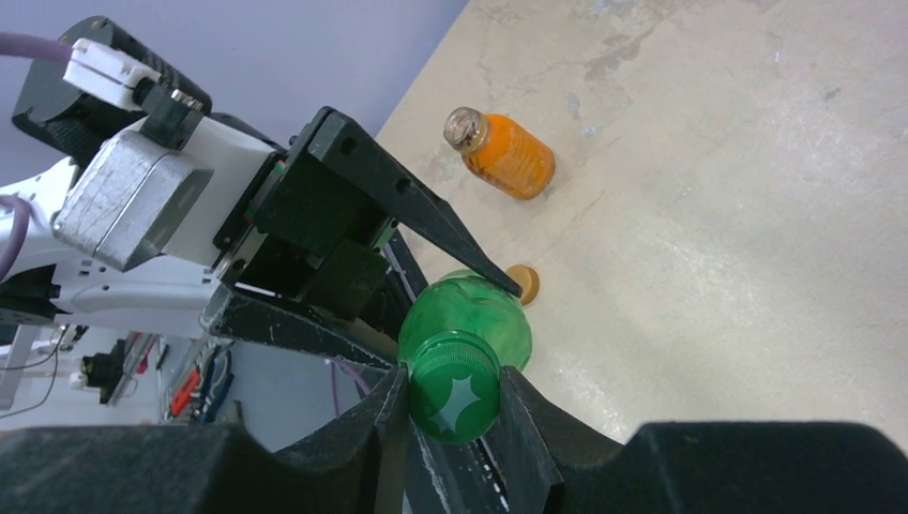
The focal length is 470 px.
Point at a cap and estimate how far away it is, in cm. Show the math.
Position in the image: (455, 359)
Opposite edges: (452, 442), (455, 331)
Apparent size = sqrt((455 - 452)^2 + (442 - 331)^2) = 111 px
Real size: about 3.2 cm
Distance = focal length * real size / apparent size = 470 * 3.2 / 111 = 13.5 cm
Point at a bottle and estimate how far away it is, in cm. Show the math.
Position in the image: (505, 155)
Opposite edges: (482, 177), (515, 122)
Apparent size = sqrt((515 - 482)^2 + (177 - 122)^2) = 64 px
Real size: about 5.8 cm
Distance = focal length * real size / apparent size = 470 * 5.8 / 64 = 42.6 cm
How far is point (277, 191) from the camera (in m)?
0.196
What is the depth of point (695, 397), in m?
0.338
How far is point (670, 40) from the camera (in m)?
0.421
